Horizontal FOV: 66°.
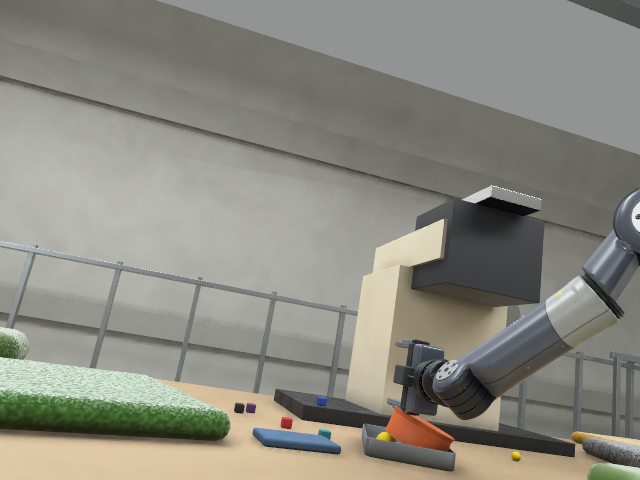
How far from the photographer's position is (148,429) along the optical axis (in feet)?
2.188

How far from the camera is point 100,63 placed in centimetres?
338.6

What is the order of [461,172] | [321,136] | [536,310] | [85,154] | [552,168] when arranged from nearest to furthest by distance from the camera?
1. [536,310]
2. [85,154]
3. [321,136]
4. [461,172]
5. [552,168]

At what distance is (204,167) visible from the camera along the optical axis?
3451 mm

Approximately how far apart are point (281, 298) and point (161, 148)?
1499 mm

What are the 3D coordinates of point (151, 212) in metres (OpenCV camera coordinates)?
(-1.129, -0.184, 3.298)

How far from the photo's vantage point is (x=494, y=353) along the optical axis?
67.7cm

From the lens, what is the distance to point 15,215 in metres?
3.071

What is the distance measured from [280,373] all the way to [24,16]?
2.957 m

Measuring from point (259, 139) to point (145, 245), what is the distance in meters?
1.087

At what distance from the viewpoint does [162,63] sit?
138.02 inches

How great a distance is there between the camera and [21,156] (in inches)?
123.71

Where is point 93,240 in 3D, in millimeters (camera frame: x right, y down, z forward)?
(-1458, 3, 3168)

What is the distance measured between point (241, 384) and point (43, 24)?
2.768 metres

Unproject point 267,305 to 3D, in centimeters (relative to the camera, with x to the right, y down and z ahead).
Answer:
(-36.2, 45.2, 339.5)

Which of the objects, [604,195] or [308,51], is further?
[604,195]

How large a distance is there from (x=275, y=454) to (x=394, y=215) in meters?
3.178

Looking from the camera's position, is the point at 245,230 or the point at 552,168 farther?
the point at 552,168

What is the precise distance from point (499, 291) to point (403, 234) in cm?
261.3

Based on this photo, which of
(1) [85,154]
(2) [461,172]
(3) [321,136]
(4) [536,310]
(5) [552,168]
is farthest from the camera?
(5) [552,168]

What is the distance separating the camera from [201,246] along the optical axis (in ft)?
10.979

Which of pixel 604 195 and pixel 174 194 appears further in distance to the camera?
pixel 604 195

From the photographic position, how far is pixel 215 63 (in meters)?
3.615
